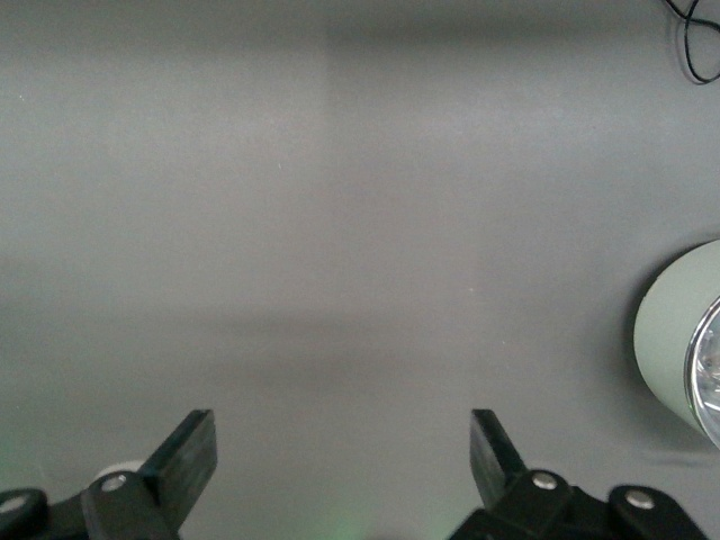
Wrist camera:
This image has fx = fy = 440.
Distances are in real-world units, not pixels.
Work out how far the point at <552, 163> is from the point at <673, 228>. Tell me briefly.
approx 0.171 metres
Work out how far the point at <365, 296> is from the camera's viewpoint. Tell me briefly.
Roughly 0.607 metres from the viewpoint.
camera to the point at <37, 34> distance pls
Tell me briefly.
0.603 metres, roughly.
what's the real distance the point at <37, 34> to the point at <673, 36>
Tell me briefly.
I'd say 0.823 metres.
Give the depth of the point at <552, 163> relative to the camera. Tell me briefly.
Its depth is about 0.544 metres.
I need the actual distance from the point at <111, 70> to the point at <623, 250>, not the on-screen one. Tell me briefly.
Looks like 0.728 metres.
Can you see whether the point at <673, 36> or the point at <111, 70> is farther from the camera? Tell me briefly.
Looks like the point at <111, 70>.
